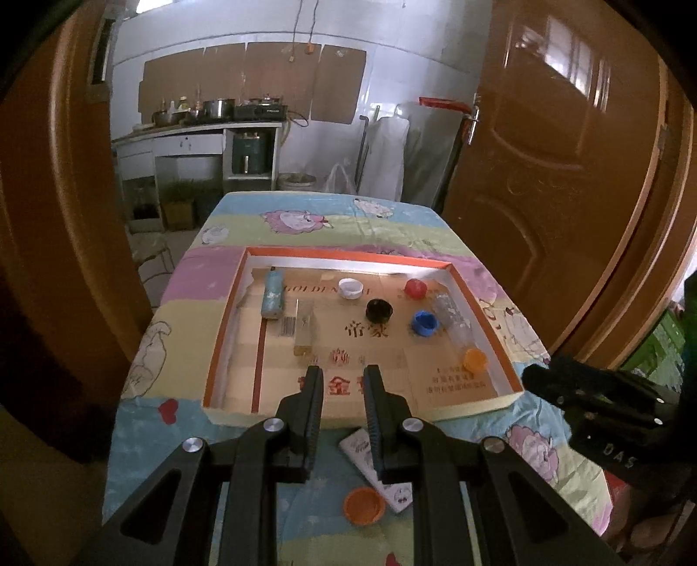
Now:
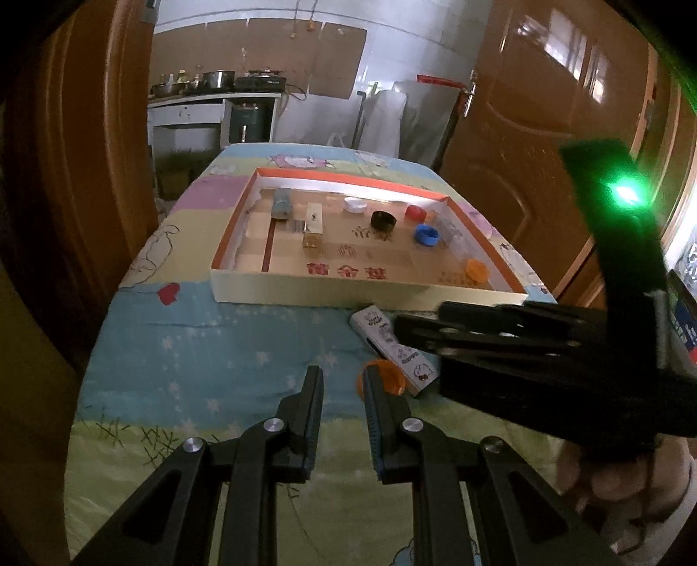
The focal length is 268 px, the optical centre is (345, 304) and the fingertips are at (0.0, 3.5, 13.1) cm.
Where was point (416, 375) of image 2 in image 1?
[396, 499]
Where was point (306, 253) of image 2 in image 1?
[298, 362]
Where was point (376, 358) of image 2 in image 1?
[360, 484]
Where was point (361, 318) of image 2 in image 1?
[348, 446]
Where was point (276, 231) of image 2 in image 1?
[267, 334]
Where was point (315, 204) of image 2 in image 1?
[306, 301]
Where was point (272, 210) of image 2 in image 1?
[263, 308]
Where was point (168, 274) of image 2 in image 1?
[166, 387]
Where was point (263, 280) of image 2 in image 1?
[253, 418]
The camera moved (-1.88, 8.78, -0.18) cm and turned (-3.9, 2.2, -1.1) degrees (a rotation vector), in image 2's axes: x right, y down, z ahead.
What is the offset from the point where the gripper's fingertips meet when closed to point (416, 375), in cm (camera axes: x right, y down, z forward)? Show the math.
In image 1: (396, 499)
Lens distortion: too large to triangulate
Depth by eye ≈ 17.3 cm
Right of the camera ≈ 4.8 cm
Down from the camera ≈ 4.8 cm
From the fingertips = (right, down, depth) - fingertips = (4.8, 4.8, 17.3) - (0.0, 3.5, 13.1) = (4.8, 1.3, 4.2) cm
Would the fingertips close on that exact spot? no
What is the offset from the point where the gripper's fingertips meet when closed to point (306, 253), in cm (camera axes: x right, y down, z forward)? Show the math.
In image 1: (298, 362)
Lens distortion: small
Without the rotation = (298, 362) rotated by (3.9, -2.2, 1.1) degrees = (287, 343)
Shift in y = 343 - 253 = 90 px
Pixels from centre = 343 - 304 = 39 px
Depth = (focal length · move down - pixels from centre · move ahead) / shift = (268 · 8.78 - 39 · (-0.18)) / 90 = (2353.04 - (-7.02)) / 90 = 2360.06 / 90 = 26.2 cm
Right of the camera = (x - centre x) · depth / focal length = (306 - 345) · 26.2 / 268 = -3.8 cm
Down from the camera = (y - centre y) · depth / focal length = (253 - 304) · 26.2 / 268 = -5.0 cm
From the fingertips = (right, down, depth) - fingertips = (-3.8, -5.0, 26.2) - (0.0, 3.5, 13.1) = (-3.8, -8.5, 13.1) cm
Would the fingertips close on that exact spot? no
